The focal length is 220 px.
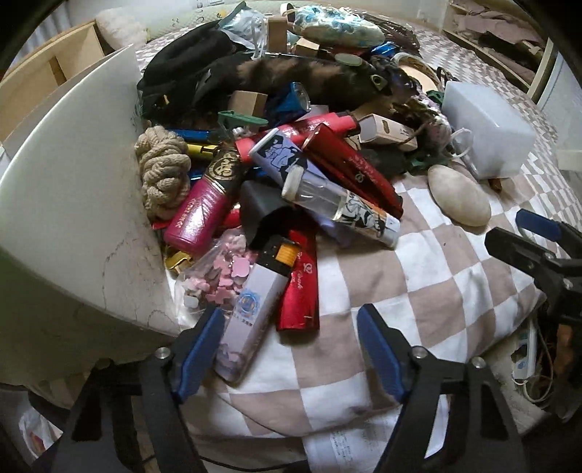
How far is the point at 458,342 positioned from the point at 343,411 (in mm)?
87

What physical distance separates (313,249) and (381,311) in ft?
0.174

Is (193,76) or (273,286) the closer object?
(273,286)

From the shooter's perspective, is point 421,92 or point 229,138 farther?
point 421,92

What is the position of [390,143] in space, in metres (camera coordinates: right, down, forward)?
(0.076, -0.080, 0.142)

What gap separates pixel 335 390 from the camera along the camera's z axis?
0.104 m

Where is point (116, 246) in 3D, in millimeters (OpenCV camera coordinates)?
(-70, -2, 71)

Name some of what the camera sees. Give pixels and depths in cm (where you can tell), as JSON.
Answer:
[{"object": "white container", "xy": [73, 204]}, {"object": "shiny red tube", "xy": [301, 291], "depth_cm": 10.8}, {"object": "lavender lighter", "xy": [251, 321], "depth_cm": 10.1}]

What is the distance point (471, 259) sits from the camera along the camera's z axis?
0.127 m

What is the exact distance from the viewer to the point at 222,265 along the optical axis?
4.57 inches

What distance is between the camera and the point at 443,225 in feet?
0.462

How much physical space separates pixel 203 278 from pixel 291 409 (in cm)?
8.7

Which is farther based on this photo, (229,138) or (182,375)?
(229,138)

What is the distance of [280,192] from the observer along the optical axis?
0.370 ft

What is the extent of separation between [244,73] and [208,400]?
0.221m

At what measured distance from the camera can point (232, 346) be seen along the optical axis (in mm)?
100

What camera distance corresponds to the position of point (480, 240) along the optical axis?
0.134 m

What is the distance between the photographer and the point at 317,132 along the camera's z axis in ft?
0.360
